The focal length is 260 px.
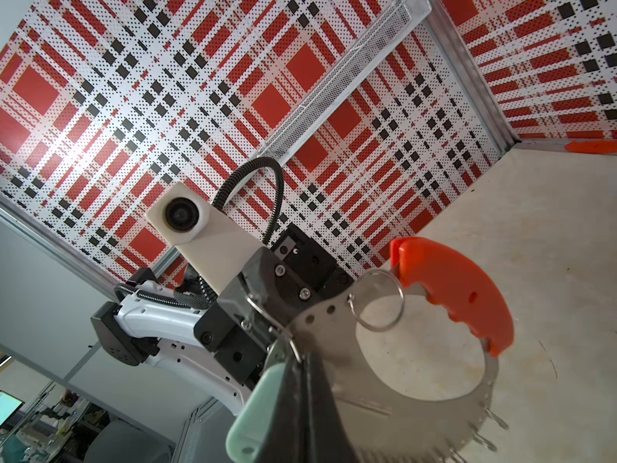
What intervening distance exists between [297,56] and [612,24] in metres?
0.531

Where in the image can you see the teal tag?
(256,417)

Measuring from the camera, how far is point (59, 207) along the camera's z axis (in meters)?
0.646

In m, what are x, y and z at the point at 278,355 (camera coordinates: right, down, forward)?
(-0.012, 0.047, 0.105)

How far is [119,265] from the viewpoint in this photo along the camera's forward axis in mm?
710

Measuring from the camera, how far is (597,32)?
409 millimetres

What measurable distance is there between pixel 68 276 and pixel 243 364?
84.4 cm

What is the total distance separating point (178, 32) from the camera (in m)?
0.559

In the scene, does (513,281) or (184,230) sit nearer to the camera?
(184,230)

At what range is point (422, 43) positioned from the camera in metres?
0.622

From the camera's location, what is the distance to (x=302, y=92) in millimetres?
626

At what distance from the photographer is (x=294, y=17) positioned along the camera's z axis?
576mm

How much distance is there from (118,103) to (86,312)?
0.582 metres

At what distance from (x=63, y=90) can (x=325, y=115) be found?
0.594 metres

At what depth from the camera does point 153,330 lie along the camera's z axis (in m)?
0.351

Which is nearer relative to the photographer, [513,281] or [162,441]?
[513,281]

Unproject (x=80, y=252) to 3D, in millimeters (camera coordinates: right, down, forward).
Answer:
(-614, 52, 687)

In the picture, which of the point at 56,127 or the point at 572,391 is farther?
the point at 56,127
